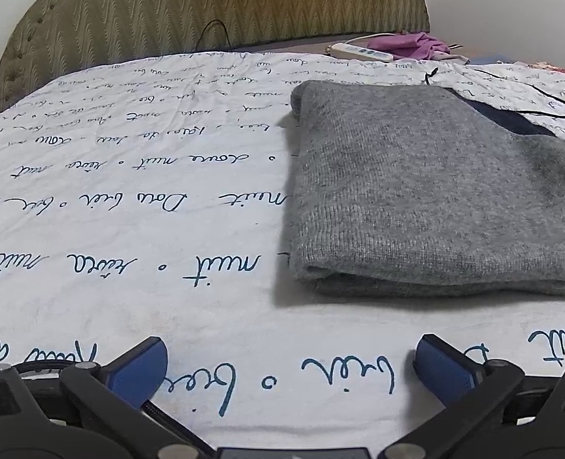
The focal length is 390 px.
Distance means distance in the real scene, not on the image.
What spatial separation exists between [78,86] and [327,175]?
1.880ft

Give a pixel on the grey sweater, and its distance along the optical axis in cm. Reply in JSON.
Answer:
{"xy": [452, 183], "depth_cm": 20.5}

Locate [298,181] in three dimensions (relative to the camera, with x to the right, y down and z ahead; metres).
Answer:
(0.009, -0.028, 0.226)

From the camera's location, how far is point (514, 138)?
25.1cm

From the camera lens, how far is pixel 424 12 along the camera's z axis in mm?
1857

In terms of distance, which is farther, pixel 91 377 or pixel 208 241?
pixel 208 241

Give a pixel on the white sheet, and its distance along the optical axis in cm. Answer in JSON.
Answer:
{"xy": [89, 213], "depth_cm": 23.2}

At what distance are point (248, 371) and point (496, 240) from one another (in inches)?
5.05

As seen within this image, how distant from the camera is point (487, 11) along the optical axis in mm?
1673

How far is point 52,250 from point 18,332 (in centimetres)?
6.5

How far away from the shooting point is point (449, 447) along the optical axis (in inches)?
2.31

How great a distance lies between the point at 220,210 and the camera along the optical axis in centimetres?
23.2

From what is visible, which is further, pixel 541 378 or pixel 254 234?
pixel 254 234

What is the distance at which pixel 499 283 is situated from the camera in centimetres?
15.7

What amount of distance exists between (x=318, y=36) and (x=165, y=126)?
121.2 centimetres

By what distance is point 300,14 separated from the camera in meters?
1.262

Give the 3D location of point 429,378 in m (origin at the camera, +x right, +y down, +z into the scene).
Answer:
(0.052, 0.052, 0.123)

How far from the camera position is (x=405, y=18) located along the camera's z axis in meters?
1.737

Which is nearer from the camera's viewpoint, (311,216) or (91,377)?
(91,377)
